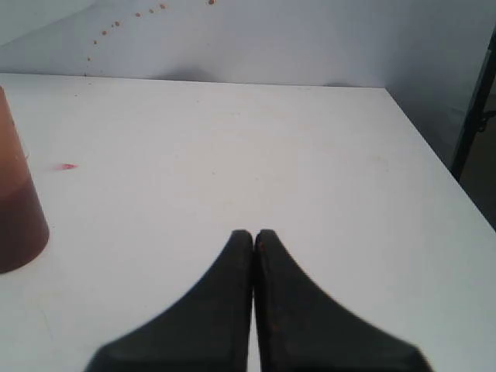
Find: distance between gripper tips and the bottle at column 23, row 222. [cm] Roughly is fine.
Approximately 29 centimetres.

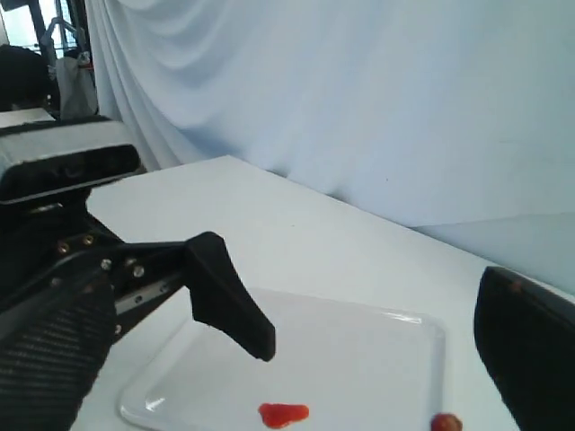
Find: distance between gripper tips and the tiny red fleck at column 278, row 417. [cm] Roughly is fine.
Approximately 28 centimetres.

